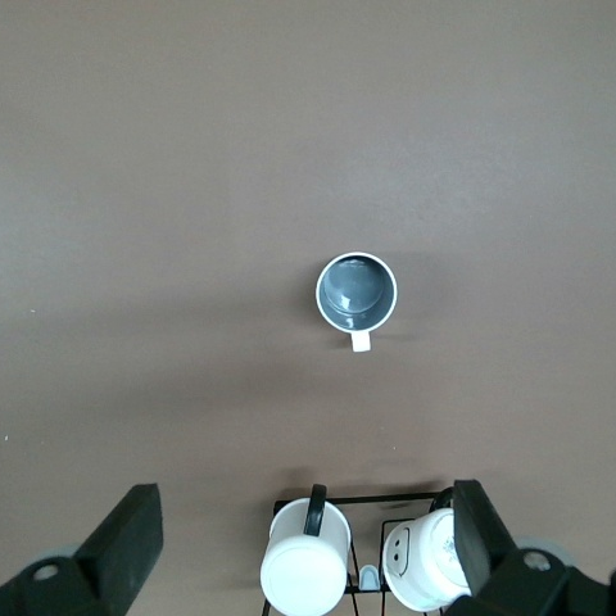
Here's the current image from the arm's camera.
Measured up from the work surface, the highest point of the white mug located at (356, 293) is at 0.043 m.
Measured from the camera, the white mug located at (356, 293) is 0.594 m away.
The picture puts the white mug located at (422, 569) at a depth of 0.499 m.
